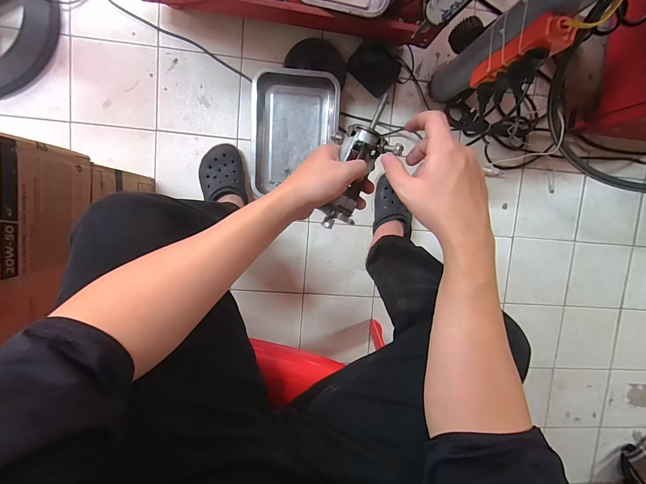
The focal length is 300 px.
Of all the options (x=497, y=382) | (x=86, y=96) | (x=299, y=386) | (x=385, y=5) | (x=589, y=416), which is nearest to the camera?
(x=497, y=382)

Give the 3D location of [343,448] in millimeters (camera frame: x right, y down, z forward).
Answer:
(23, 236, 346)

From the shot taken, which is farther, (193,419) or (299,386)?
(299,386)

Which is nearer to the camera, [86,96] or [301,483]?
[301,483]

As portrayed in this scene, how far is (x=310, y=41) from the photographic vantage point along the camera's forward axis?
2.575 ft

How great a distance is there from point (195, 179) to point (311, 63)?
42.9 cm

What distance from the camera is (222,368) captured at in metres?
0.353

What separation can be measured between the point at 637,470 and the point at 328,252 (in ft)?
4.012

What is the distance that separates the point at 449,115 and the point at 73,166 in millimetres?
865

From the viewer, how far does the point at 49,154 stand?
435mm

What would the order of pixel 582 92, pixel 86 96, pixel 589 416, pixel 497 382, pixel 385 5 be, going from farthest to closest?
pixel 589 416 > pixel 582 92 > pixel 86 96 > pixel 385 5 > pixel 497 382

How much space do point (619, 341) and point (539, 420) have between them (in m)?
0.366

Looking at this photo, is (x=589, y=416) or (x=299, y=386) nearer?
(x=299, y=386)

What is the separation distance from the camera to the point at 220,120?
0.785m

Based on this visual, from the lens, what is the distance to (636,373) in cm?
101.8

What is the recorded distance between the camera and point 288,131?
0.793 metres

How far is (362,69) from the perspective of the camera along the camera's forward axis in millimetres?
747

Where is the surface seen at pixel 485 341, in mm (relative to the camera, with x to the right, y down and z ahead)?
(148, 92, 278)

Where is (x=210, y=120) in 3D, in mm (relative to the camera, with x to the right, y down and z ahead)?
(-294, -317, 783)

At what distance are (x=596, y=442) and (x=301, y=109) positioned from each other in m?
1.440

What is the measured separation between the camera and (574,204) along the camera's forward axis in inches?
36.24

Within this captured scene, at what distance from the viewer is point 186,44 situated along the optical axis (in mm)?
760

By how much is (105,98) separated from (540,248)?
127.1 cm
